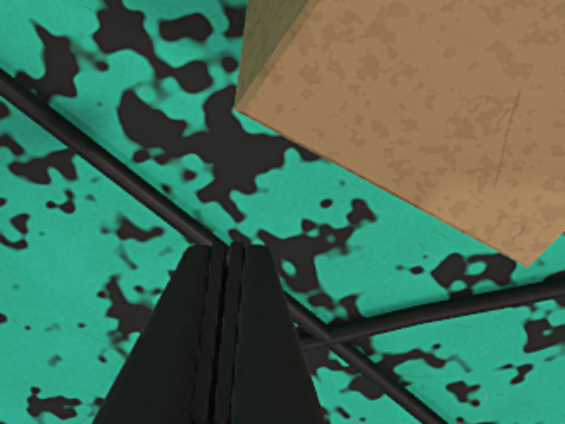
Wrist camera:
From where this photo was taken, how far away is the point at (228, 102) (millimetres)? 160 mm.
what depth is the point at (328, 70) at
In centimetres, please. 9 cm.
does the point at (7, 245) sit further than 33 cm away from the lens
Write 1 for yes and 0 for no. 0
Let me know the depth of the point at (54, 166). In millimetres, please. 170 mm.
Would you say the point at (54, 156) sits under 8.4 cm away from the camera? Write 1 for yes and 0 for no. 0
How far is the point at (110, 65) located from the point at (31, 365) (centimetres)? 8 cm.
